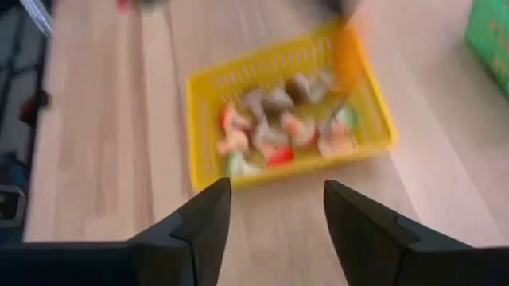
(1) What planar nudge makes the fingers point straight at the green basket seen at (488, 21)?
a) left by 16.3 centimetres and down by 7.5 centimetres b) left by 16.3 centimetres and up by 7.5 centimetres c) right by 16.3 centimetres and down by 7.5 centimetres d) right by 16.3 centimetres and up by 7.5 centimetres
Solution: d) right by 16.3 centimetres and up by 7.5 centimetres
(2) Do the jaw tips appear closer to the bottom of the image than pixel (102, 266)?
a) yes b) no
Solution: b) no
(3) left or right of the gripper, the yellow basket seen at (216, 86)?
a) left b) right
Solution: a) left
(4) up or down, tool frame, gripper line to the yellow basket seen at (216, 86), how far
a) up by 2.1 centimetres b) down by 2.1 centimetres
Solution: a) up by 2.1 centimetres
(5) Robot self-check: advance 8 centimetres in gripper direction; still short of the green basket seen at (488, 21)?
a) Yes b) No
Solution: a) Yes
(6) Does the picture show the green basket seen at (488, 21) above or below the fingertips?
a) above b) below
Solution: a) above
